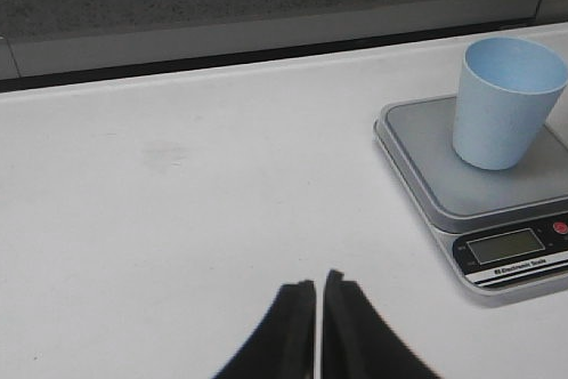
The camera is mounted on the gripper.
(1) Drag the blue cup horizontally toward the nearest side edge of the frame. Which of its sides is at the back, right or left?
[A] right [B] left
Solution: B
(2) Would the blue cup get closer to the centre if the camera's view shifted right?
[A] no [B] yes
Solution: B
